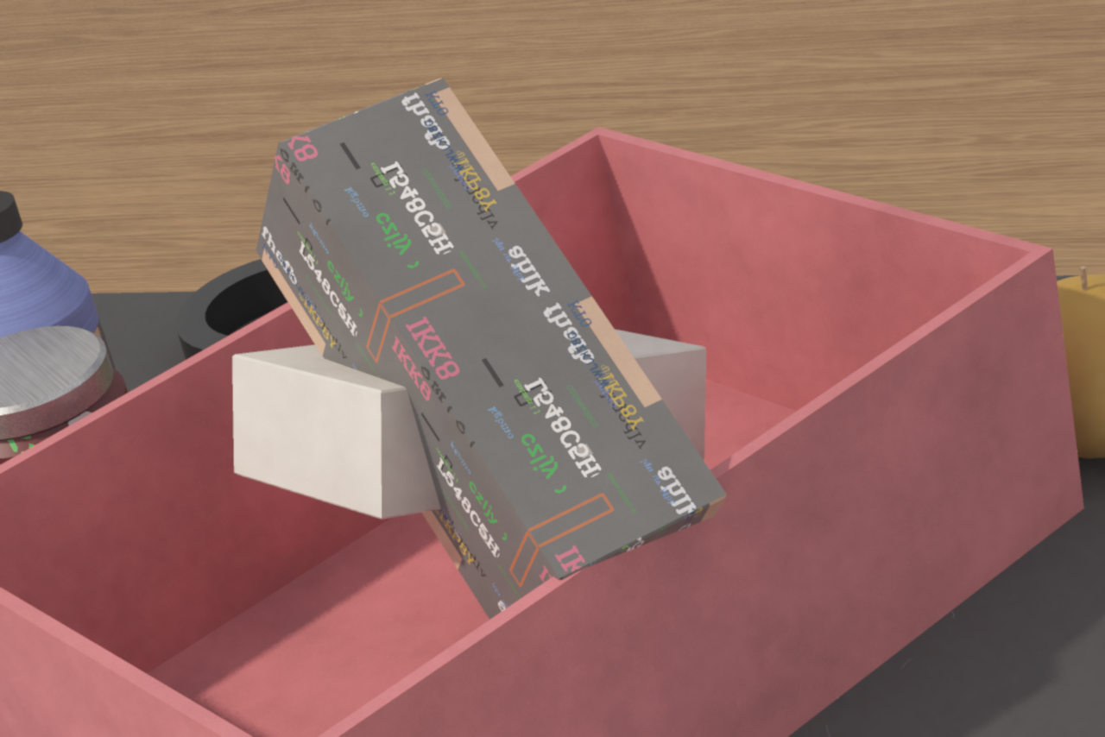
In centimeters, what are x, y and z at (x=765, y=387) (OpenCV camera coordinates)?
(9.6, 0.9, 119.3)

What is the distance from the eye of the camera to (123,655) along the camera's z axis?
109.2cm

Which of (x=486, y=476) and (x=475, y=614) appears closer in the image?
(x=486, y=476)

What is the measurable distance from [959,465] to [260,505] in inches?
11.78

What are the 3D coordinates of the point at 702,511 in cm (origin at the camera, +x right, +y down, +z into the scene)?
(5.2, 4.9, 91.3)

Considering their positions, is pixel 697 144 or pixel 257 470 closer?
pixel 257 470

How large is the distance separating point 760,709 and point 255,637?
24.4 centimetres

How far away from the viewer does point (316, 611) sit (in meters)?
1.118

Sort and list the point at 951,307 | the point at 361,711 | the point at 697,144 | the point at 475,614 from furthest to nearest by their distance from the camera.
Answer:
the point at 697,144 → the point at 475,614 → the point at 951,307 → the point at 361,711

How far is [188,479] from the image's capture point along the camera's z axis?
1092 mm

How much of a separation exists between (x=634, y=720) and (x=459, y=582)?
8.00 inches

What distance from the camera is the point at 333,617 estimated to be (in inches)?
43.76

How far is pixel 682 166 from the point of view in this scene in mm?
1162

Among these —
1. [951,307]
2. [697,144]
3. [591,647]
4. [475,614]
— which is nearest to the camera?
[591,647]

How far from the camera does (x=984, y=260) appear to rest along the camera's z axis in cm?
104.4

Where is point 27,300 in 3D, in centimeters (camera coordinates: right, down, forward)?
(-22.8, -2.9, 114.9)

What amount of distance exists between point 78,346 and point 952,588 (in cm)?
36.8

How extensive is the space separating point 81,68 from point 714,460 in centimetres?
252.1

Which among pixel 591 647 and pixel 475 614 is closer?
pixel 591 647

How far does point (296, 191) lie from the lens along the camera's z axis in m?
0.950

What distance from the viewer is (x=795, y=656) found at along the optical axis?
3.206 ft

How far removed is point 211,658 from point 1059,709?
13.91 inches

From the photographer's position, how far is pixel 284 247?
983 mm
